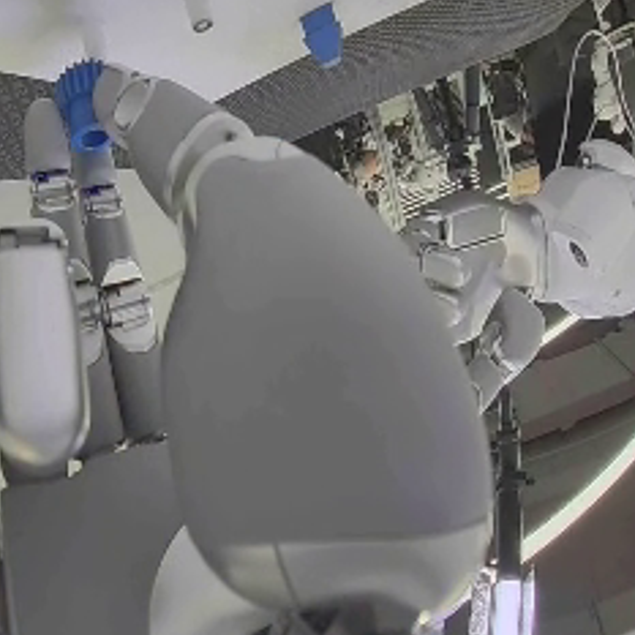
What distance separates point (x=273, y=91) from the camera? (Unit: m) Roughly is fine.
0.29 m
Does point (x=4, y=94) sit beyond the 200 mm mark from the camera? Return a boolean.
false
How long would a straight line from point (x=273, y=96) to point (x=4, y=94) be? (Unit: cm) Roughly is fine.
24 cm
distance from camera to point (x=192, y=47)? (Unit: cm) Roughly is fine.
16 cm
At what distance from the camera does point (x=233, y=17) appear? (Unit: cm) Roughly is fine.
14 cm
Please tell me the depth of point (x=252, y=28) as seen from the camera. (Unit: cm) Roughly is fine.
16 cm
